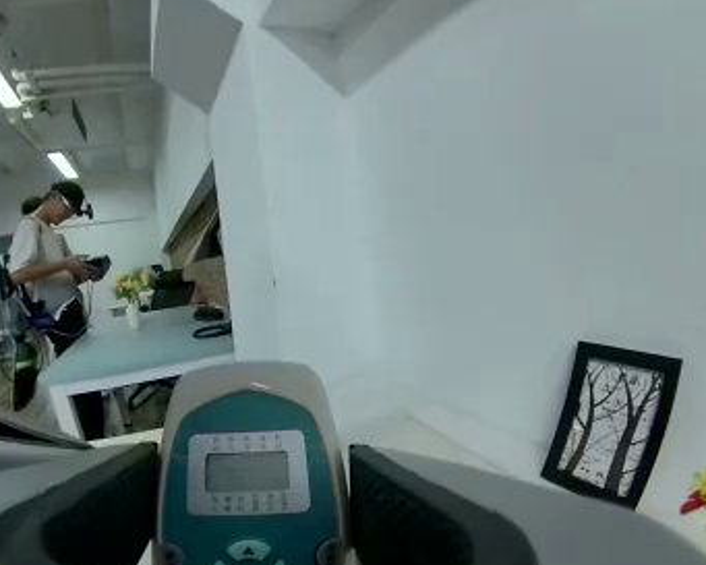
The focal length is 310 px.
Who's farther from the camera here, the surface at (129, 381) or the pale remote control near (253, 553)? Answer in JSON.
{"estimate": "surface at (129, 381)"}
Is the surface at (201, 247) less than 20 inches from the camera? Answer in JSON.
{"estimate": false}
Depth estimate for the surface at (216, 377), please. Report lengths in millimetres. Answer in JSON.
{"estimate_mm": 103}
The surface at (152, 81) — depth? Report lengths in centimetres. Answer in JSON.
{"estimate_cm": 218.6}
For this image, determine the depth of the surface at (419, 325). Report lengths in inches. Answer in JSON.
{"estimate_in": 21.3}
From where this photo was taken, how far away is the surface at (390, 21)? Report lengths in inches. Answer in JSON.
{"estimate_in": 18.4}
